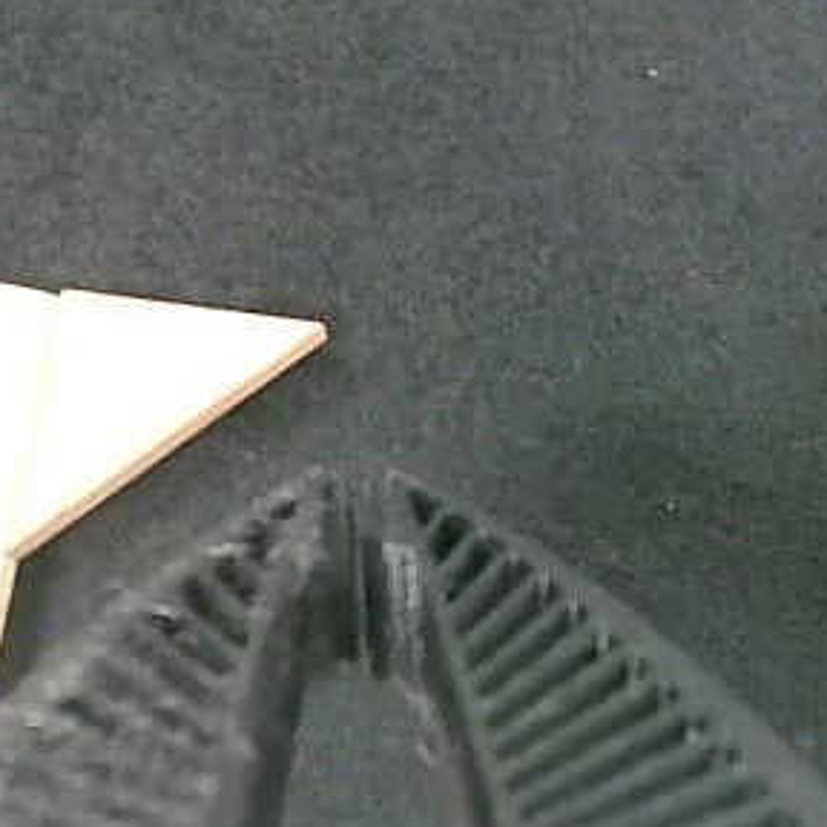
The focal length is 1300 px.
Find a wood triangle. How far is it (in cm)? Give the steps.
Location: (145, 403)
Edges: (63, 291), (176, 450)
Size in pixels = √((176 - 63)² + (450 - 291)²) = 195 px
True size ≈ 2.6 cm
Depth = focal length × true size / size in pixels = 1300 × 2.6 / 195 = 17.3 cm
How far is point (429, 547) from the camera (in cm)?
12.0
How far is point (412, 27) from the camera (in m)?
0.198
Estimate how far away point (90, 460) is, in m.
0.167
